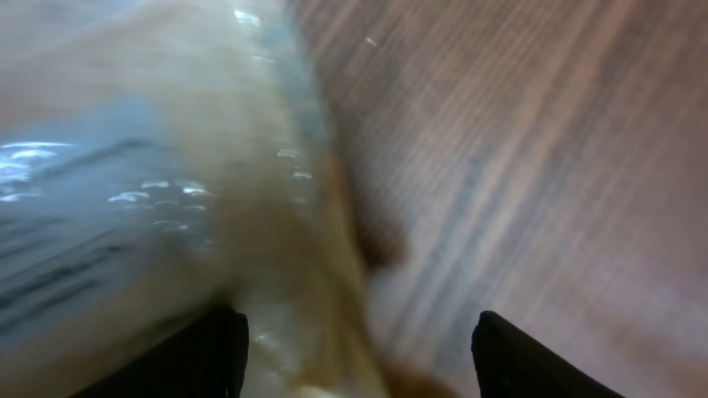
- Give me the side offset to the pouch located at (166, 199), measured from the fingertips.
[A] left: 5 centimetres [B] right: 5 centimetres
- A
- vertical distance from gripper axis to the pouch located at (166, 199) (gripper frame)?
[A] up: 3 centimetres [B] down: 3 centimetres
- A
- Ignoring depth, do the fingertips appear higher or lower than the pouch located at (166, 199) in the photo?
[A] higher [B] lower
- B
